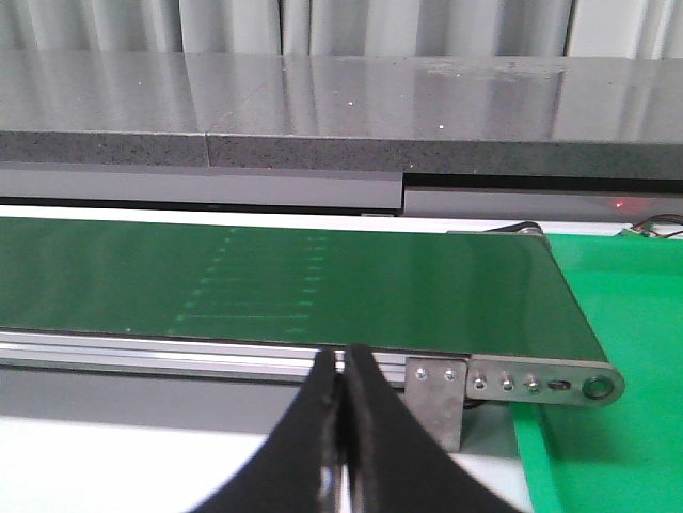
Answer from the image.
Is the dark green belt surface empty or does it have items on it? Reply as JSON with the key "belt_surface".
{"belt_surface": "empty"}

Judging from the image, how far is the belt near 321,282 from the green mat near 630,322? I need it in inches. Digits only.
9.9

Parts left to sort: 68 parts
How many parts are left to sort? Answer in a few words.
68 parts

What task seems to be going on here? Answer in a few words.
Unclear; perhaps working at a conveyor

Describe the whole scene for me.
A dark green flat surface with a metal frame, which looks like a small conveyor, sits across the middle of the view. Behind it is a grey speckled stone-like slab, and a brighter green surface is on the right with some dark cables near the back. A blurry dark gripper shape reaches in from the bottom edge.

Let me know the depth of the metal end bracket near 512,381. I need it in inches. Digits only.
11.1

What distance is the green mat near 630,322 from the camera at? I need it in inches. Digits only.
16.5

